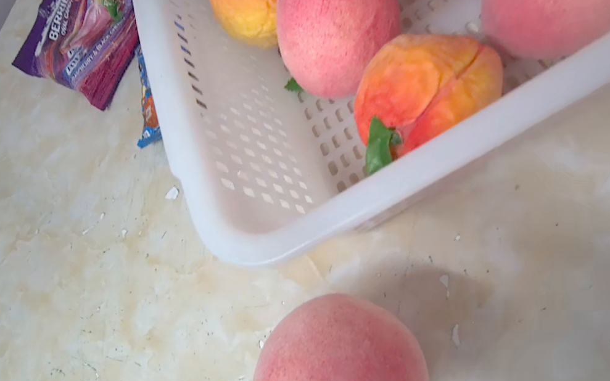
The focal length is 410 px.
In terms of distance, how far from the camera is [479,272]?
225mm

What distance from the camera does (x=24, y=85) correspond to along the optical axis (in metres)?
0.516

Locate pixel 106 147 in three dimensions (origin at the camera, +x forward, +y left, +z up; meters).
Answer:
(0.404, 0.191, 0.037)

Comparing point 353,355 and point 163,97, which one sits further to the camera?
point 163,97

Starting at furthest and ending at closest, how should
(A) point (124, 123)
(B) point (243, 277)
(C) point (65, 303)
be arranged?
(A) point (124, 123), (C) point (65, 303), (B) point (243, 277)

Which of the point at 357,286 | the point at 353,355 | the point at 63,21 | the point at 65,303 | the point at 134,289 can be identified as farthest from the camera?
the point at 63,21

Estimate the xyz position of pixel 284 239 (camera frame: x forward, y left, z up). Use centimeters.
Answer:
(16.1, 0.8, -1.8)

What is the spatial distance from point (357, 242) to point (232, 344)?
0.106 metres

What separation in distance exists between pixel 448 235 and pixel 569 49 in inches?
4.06

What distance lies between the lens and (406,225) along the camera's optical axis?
0.829 ft

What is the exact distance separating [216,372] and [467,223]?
184mm

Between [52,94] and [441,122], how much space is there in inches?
17.93

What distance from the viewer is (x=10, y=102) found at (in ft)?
1.696

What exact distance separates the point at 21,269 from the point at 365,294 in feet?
1.134

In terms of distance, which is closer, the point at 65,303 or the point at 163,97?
the point at 163,97

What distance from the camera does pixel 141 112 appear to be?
1.246ft

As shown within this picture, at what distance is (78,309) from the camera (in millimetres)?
345

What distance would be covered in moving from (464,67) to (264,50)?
177 millimetres

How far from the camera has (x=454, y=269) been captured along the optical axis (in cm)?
23.1

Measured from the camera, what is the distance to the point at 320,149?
29.5 cm

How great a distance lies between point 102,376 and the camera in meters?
0.309

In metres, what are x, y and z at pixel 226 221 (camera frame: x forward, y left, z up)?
(0.178, 0.034, -0.013)
